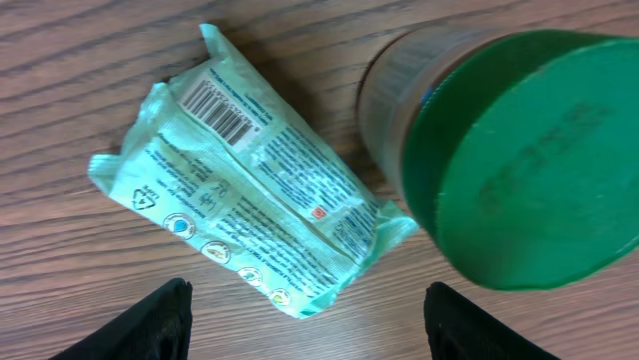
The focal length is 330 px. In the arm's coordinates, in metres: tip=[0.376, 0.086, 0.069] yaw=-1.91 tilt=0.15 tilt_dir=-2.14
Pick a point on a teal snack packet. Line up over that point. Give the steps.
Teal snack packet: pixel (246, 190)
Going straight down, the gripper lands at: (301, 213)
Gap right in the picture ≈ -0.022 m
Gap up in the picture ≈ 0.011 m
Picture right, in the arm's axes = (cos(yaw), sin(yaw)) = (cos(-1.91), sin(-1.91)) = (-0.333, -0.943)
Picture up, in the arm's axes = (-sin(yaw), cos(yaw)) = (0.943, -0.333)
Move = gap right * picture right + gap up * picture up = -0.022 * (-0.333, -0.943) + 0.011 * (0.943, -0.333) = (0.018, 0.017) m
Target = tip + move = (0.376, 0.086) + (0.018, 0.017) = (0.394, 0.103) m
Length of the move = sqrt(0.018^2 + 0.017^2) = 0.025 m
Lined up before the move (within 0.02 m)? 0.025 >= 0.02, so no
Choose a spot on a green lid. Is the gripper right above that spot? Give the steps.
Green lid: pixel (520, 160)
Going straight down, the gripper lands at: (301, 213)
Gap right in the picture ≈ 0.043 m
Gap up in the picture ≈ 0.046 m
Picture right, in the arm's axes = (cos(yaw), sin(yaw)) = (cos(-1.91), sin(-1.91)) = (-0.333, -0.943)
Picture up, in the arm's axes = (-sin(yaw), cos(yaw)) = (0.943, -0.333)
Move = gap right * picture right + gap up * picture up = 0.043 * (-0.333, -0.943) + 0.046 * (0.943, -0.333) = (0.029, -0.056) m
Target = tip + move = (0.376, 0.086) + (0.029, -0.056) = (0.405, 0.030) m
Length of the move = sqrt(0.029^2 + (-0.056)^2) = 0.063 m
Lined up (within 0.02 m)? 0.063 >= 0.02, so no
